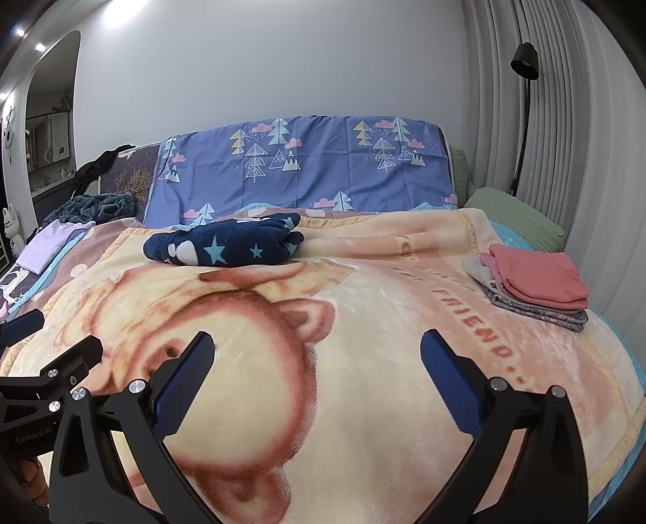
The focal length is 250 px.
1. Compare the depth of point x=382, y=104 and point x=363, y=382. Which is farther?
point x=382, y=104
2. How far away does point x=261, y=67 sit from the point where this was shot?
~100.1 cm
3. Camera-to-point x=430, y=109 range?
~114.7 cm
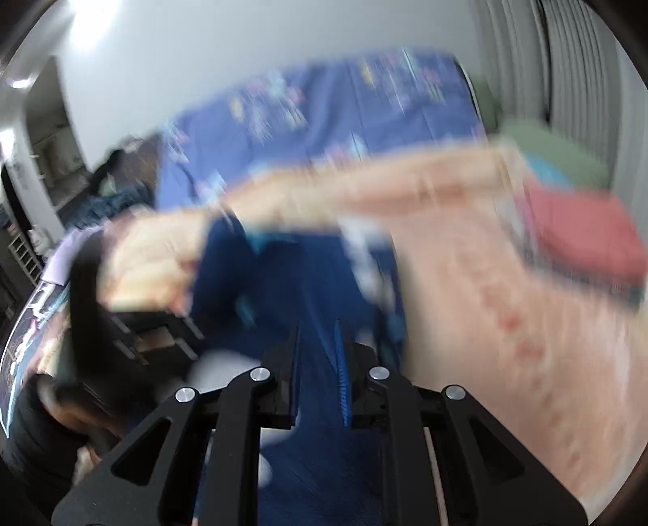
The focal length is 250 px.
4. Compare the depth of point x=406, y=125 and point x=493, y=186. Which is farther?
point x=406, y=125
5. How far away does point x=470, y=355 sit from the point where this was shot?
~17.0 cm
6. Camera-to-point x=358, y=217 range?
~43.5 cm
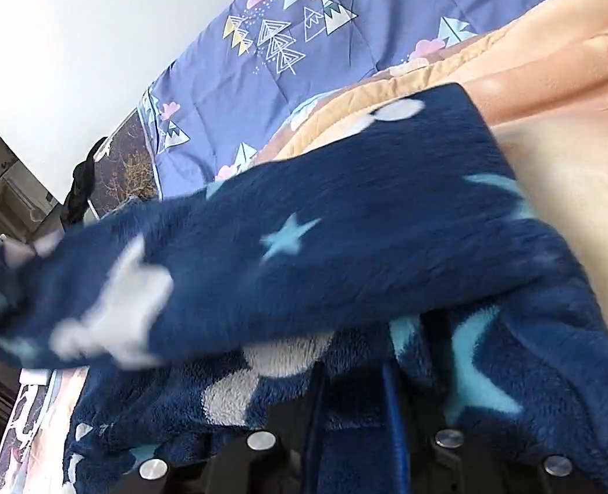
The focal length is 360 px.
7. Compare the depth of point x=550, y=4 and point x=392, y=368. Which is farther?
point x=550, y=4
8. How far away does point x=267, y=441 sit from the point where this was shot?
~7.8 cm
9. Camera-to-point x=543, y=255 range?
~9.2 cm
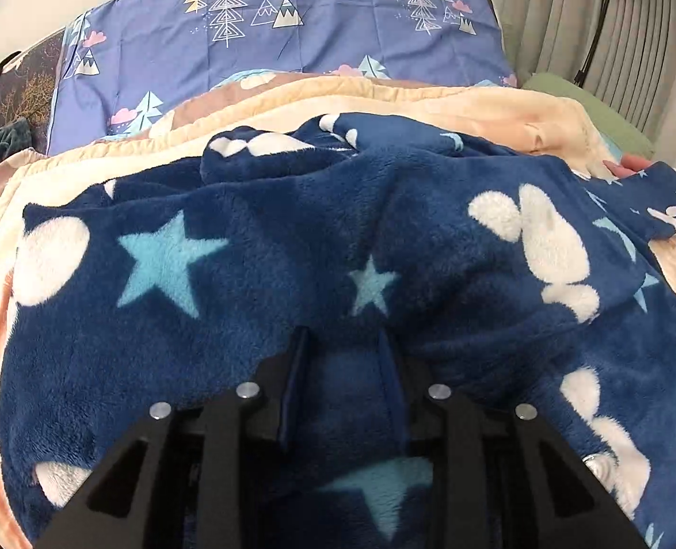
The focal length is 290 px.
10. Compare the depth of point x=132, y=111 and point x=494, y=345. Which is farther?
point x=132, y=111
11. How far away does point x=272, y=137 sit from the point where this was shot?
~18.1 cm
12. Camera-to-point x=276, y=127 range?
~34.2 cm
